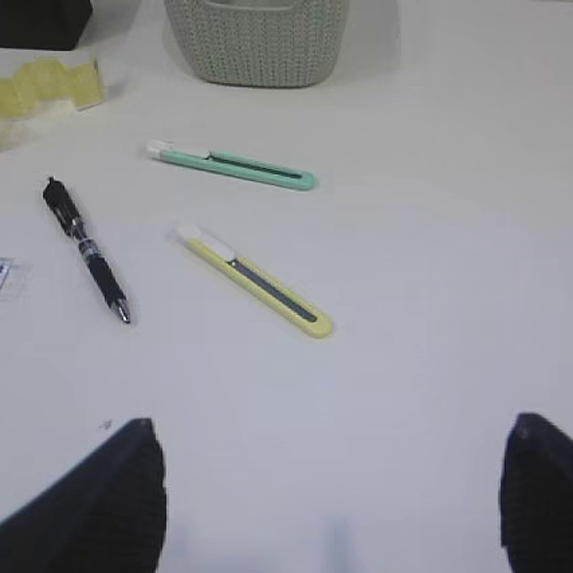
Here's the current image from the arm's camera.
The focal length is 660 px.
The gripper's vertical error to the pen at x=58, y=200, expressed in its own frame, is 5.5 cm down.
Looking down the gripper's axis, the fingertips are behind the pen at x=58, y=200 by 34.6 cm.
